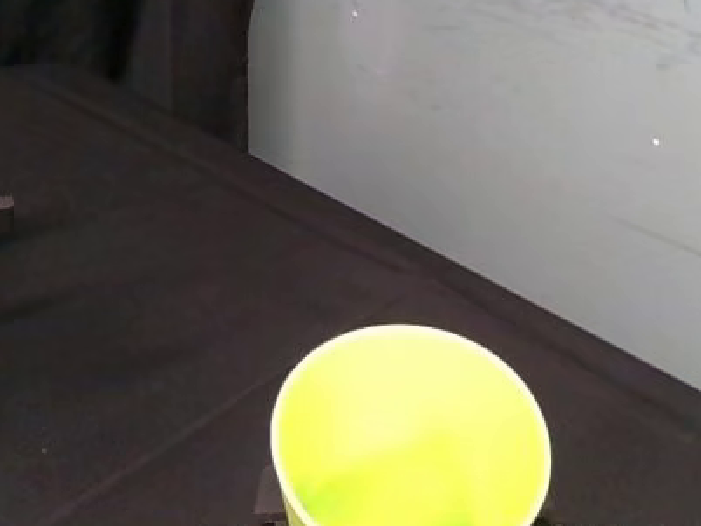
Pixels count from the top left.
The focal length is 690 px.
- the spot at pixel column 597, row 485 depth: 35 cm
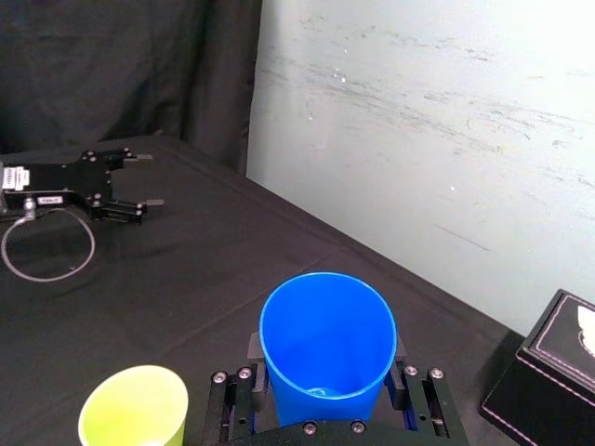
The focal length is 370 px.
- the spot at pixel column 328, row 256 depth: 54 cm
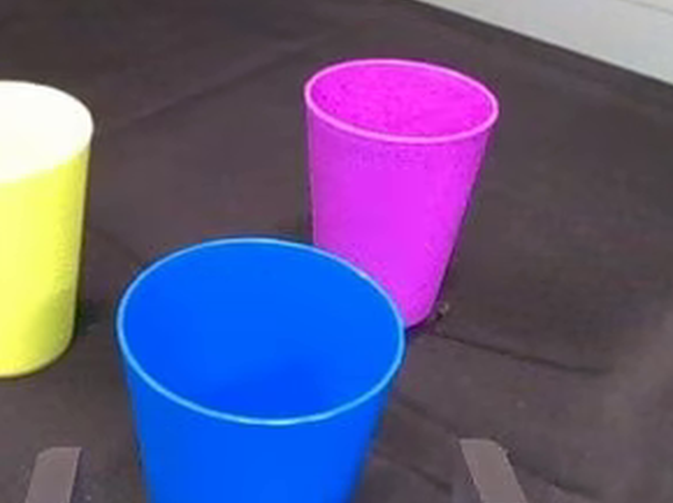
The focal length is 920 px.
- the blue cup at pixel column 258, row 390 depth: 25 cm
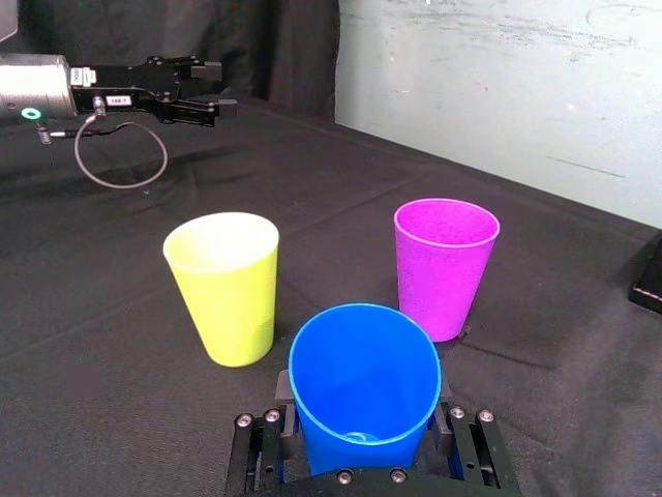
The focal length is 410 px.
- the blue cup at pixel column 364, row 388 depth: 19 cm
